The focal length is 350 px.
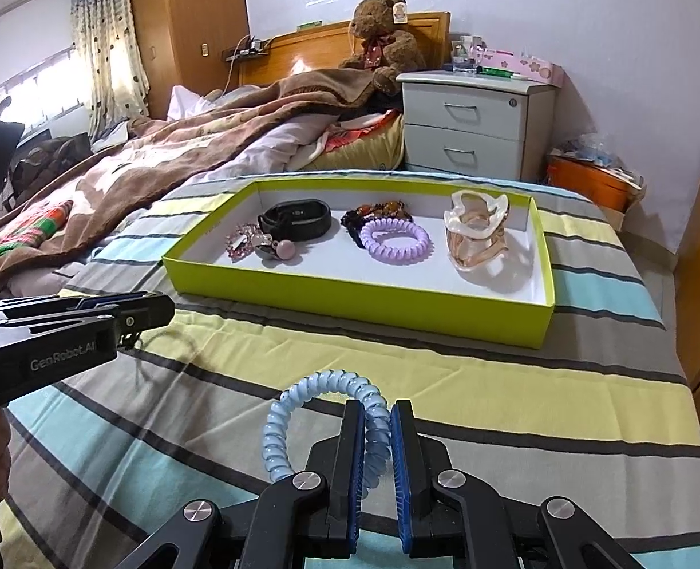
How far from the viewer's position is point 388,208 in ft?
1.017

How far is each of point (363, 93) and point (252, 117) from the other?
0.380 meters

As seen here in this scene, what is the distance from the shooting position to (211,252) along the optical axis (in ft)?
0.995

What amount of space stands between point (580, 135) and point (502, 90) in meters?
0.509

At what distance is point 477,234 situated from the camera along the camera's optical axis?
0.217 m

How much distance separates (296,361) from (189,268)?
11.3 cm

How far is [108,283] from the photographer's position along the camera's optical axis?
0.990 ft

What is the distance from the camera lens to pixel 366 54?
1108mm

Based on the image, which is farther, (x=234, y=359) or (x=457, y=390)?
(x=234, y=359)

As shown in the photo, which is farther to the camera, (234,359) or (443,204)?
(443,204)

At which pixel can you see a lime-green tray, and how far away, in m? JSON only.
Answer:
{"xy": [354, 305], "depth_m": 0.208}

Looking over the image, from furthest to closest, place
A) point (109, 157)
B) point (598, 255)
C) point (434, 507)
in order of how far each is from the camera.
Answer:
point (109, 157) > point (598, 255) > point (434, 507)

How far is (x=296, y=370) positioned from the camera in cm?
19.3

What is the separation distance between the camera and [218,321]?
23.3 centimetres

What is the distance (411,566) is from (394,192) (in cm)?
28.8

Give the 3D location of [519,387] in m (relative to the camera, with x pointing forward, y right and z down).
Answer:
(0.164, 0.089, 0.053)

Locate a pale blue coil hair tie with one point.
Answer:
(319, 387)

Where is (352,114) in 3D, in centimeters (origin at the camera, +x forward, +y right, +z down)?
(106.1, 0.2, -55.7)

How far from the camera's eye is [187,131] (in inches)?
49.07
